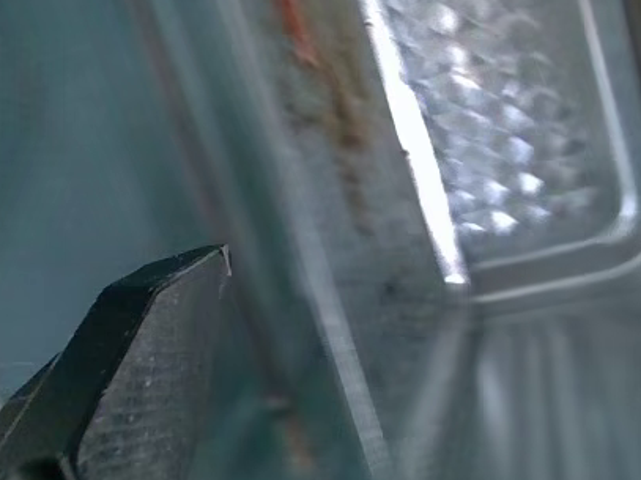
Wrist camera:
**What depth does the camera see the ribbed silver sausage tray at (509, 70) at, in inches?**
about 11.7 inches

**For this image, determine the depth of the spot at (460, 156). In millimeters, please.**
about 318 millimeters

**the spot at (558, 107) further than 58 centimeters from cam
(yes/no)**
no

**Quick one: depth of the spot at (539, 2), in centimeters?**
about 28.1 centimeters

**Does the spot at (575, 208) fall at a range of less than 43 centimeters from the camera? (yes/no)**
yes

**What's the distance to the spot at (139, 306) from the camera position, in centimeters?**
about 7.5 centimeters

